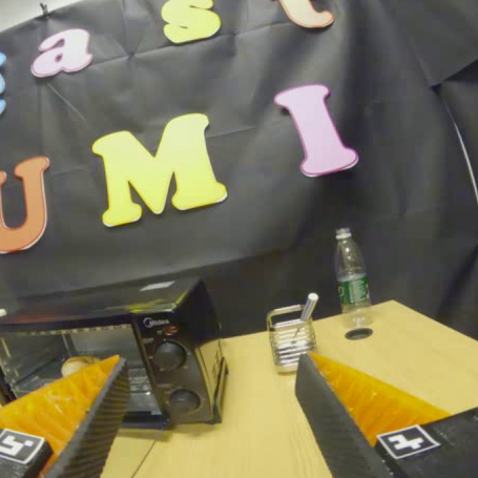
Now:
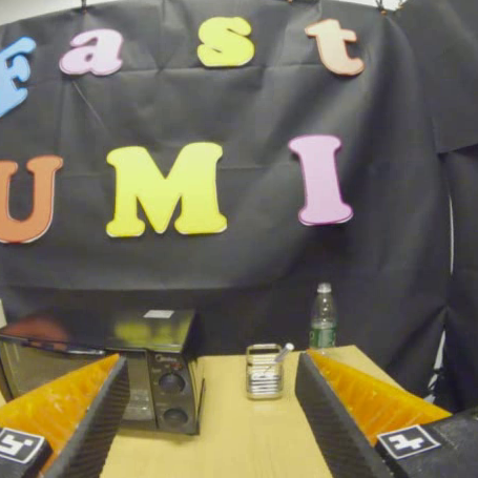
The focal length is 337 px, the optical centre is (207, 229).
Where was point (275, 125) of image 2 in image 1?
[257, 85]
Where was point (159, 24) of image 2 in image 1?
[122, 15]
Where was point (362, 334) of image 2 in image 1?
[399, 286]
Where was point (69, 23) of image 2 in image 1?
[35, 31]
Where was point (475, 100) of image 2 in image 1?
[451, 24]
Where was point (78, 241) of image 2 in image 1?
[76, 237]
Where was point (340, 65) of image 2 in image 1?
[310, 19]
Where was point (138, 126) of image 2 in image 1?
[118, 112]
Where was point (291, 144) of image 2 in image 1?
[277, 99]
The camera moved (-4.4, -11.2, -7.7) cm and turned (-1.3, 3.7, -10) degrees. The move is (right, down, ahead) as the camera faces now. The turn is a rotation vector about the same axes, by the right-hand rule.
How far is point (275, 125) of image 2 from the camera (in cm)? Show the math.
In image 1: (257, 85)
Lens distortion: too large to triangulate
Depth by eye ≈ 100.4 cm
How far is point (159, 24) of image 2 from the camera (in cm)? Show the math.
In image 1: (122, 15)
Lens distortion: too large to triangulate
Depth by eye ≈ 104.2 cm
